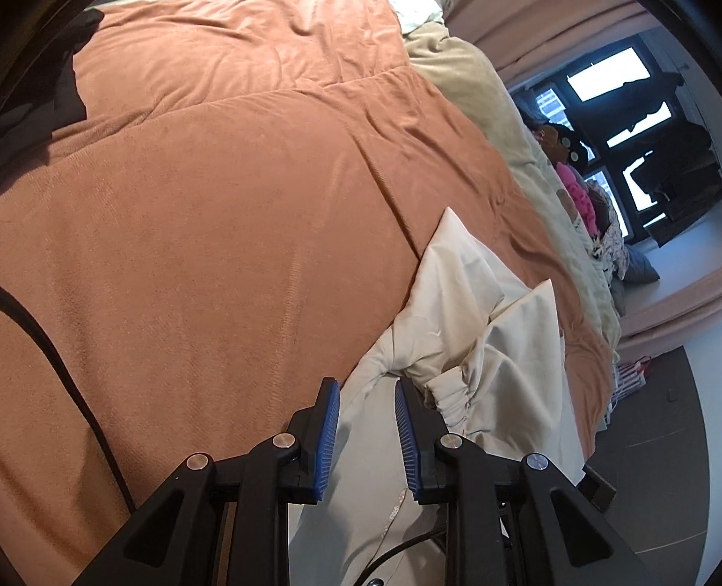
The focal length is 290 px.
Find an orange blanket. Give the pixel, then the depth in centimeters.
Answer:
(222, 220), 17.2 centimeters

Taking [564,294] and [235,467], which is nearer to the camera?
[235,467]

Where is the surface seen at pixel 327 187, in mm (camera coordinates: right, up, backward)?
(-32, 100, -258)

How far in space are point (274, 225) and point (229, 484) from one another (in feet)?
0.576

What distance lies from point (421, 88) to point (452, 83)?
0.200m

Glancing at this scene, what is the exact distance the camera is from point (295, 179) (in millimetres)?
235

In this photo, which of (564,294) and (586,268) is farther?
(586,268)

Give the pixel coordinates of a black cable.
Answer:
(58, 360)

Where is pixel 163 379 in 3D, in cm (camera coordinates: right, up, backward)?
(-9.8, -4.1, -11.3)

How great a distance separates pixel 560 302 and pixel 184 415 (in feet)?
2.564

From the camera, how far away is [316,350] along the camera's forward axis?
0.181m

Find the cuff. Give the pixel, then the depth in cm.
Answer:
(448,393), 21.3 cm

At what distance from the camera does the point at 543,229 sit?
59.9cm

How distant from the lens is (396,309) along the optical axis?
25.1 centimetres

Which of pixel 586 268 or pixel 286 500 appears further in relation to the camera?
pixel 586 268

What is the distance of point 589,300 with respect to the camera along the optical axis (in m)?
0.764

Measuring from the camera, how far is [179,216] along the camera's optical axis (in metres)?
0.152

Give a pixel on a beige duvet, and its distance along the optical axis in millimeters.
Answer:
[479,103], 650 millimeters

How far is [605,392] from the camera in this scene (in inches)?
24.89

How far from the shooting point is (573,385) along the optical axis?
0.580 m

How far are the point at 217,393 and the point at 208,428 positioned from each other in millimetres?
20
